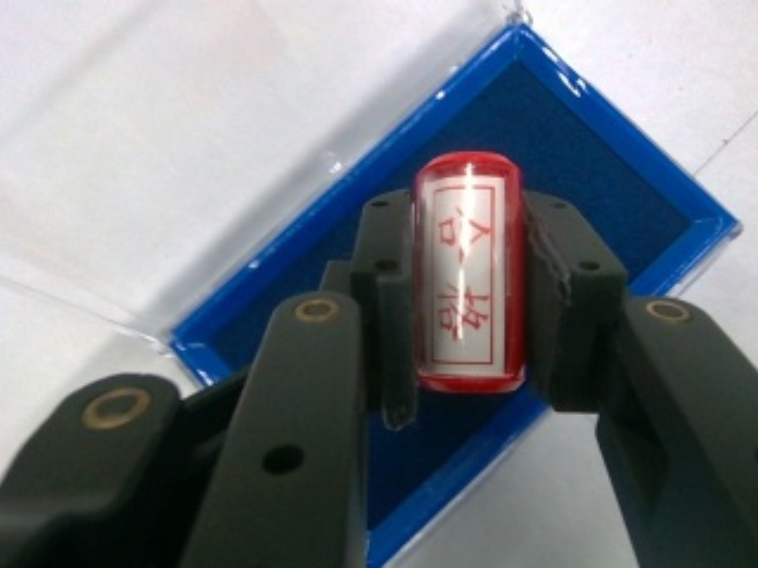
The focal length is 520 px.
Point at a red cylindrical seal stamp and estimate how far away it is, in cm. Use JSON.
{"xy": [467, 278], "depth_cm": 10.1}
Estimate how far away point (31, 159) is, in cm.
16.2
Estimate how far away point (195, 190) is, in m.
0.16
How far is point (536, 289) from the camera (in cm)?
9.7
